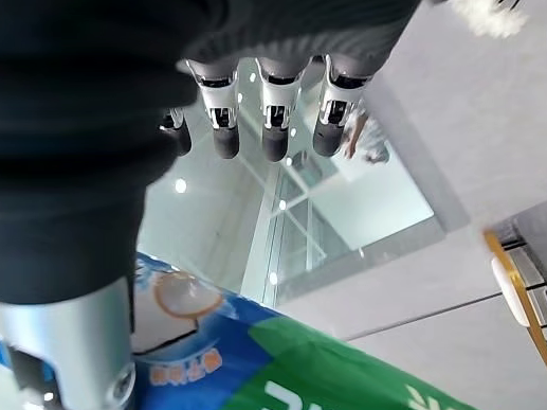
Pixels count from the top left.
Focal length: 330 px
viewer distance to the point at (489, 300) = 76.3 centimetres
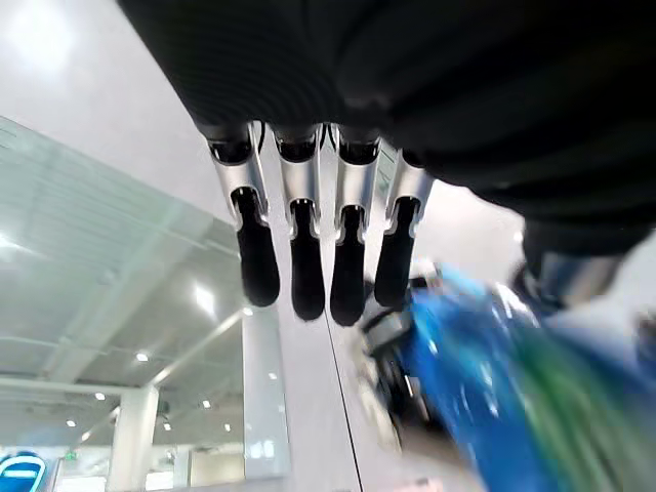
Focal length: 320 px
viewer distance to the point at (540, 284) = 18.1 centimetres
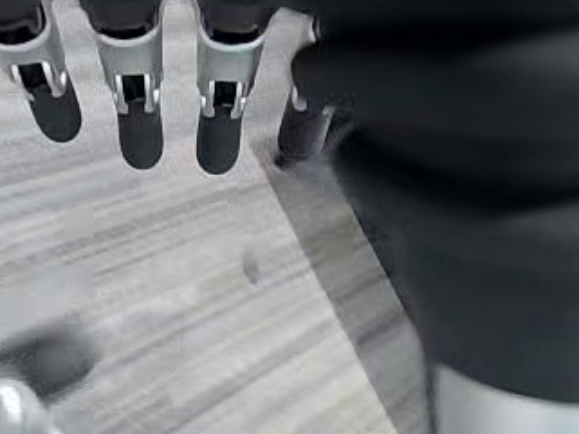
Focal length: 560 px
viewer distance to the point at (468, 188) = 6.5 centimetres
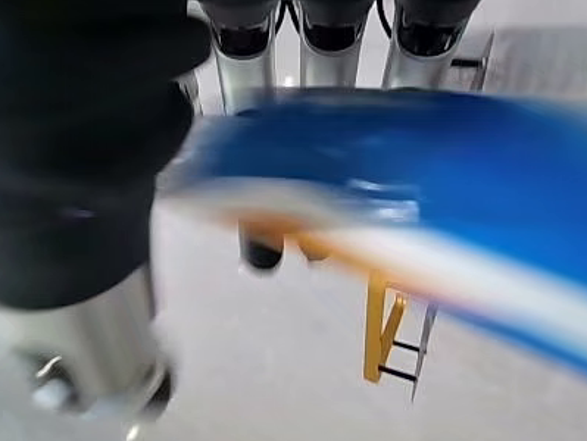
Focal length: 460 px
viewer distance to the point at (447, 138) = 9.7 centimetres
